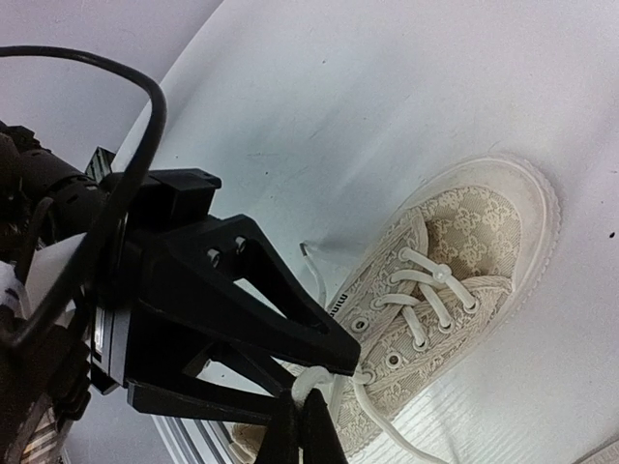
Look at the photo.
Q: Is the separation between the spot at x=392, y=84 and the camera under 380 millimetres? Answer yes or no.
A: yes
Q: Depth estimate for the spot at x=205, y=242, please.
A: 116 millimetres
Q: What's the front-to-back distance from the spot at x=491, y=379 to the spot at x=266, y=90, relative to the camera?
A: 178 millimetres
